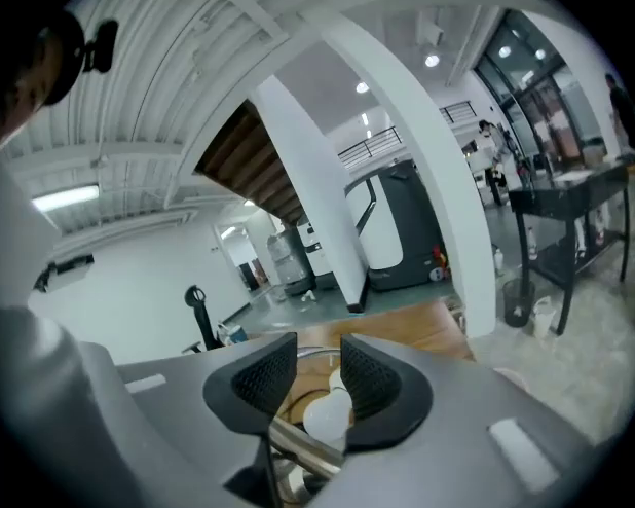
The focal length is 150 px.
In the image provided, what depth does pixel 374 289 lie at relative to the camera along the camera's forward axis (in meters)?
1.420

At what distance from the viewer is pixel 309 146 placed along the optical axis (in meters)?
1.614

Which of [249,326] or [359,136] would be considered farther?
[359,136]

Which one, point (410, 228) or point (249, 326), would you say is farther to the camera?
point (249, 326)

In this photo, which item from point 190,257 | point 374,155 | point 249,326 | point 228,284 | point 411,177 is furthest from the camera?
point 374,155

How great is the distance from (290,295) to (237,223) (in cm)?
238.3

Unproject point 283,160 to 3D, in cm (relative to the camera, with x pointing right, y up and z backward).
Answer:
(-26.7, 72.4, -109.4)

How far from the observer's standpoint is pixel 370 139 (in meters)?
4.774

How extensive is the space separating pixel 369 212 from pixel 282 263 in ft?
5.255

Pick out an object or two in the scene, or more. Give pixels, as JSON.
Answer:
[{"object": "metal bar", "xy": [301, 448]}]

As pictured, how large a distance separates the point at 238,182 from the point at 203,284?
1.924 metres

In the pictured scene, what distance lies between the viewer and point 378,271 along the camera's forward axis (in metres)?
1.301

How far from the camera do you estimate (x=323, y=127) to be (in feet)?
14.529

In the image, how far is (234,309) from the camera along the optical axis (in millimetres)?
2839

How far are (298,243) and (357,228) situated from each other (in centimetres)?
116.1

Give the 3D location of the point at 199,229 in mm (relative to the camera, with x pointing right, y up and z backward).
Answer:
(-2395, 498, -2720)

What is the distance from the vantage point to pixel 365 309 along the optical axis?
1227 mm

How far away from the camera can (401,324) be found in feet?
1.191
